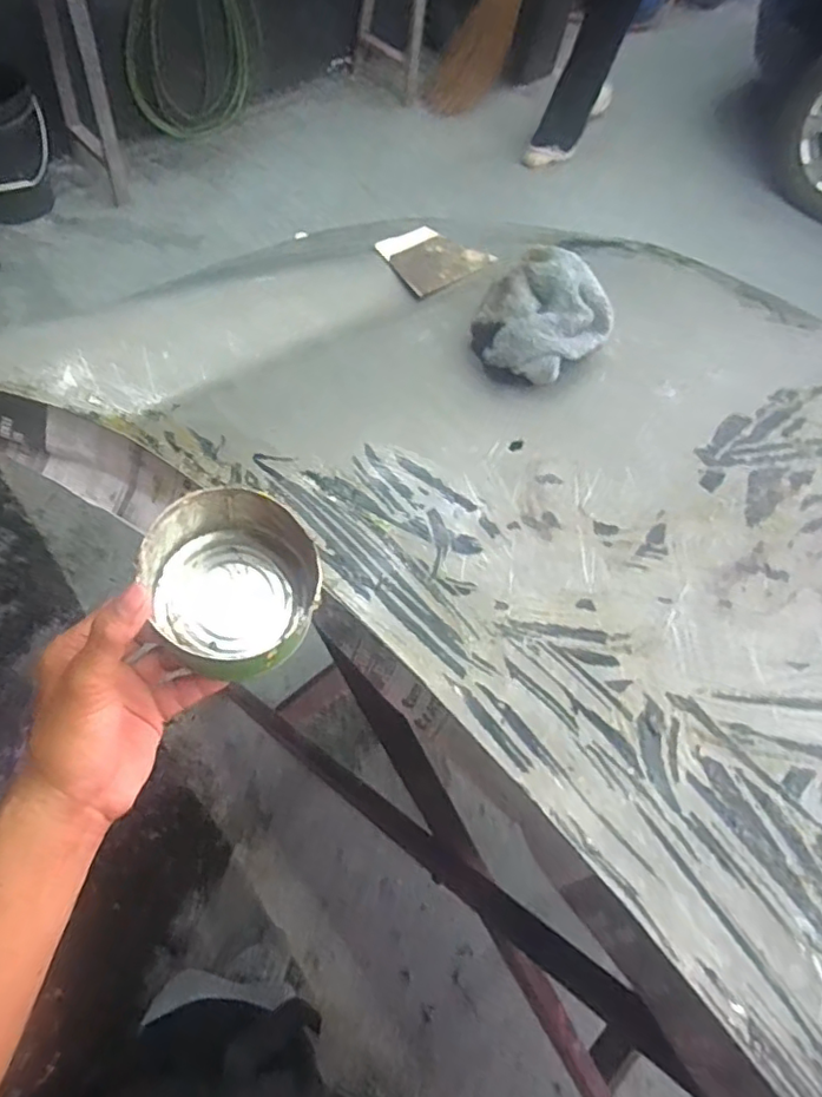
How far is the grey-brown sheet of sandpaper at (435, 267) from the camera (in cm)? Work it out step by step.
Edges: (413, 295), (493, 255)
True span ≈ 10.9 cm
Span in the image = √((493 − 413)² + (295 − 255)²) = 89 px
Focal length ≈ 670 px
Depth = focal length × true span ÷ span in the image = 670 × 10.9 ÷ 89 = 82.1 cm
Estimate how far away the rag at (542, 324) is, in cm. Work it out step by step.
Edges: (486, 366), (592, 269)
True span ≈ 14.7 cm
Span in the image = √((592 − 486)² + (366 − 269)²) = 144 px
Depth = focal length × true span ÷ span in the image = 670 × 14.7 ÷ 144 = 68.4 cm
